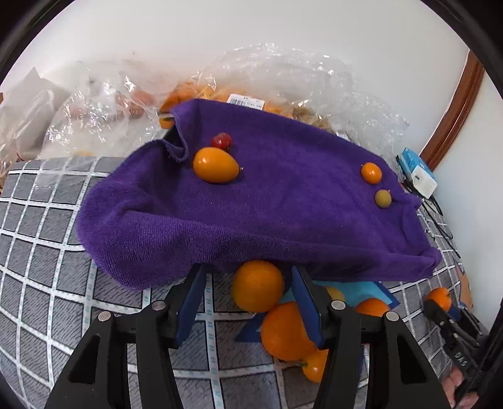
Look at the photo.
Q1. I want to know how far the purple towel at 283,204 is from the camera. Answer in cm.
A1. about 17.9 centimetres

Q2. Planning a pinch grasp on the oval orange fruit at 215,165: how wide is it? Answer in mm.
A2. about 42 millimetres

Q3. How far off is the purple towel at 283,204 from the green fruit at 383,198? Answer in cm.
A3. about 15.8 centimetres

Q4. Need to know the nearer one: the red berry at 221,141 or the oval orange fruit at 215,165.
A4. the oval orange fruit

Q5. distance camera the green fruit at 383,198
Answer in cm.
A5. about 21.7 centimetres

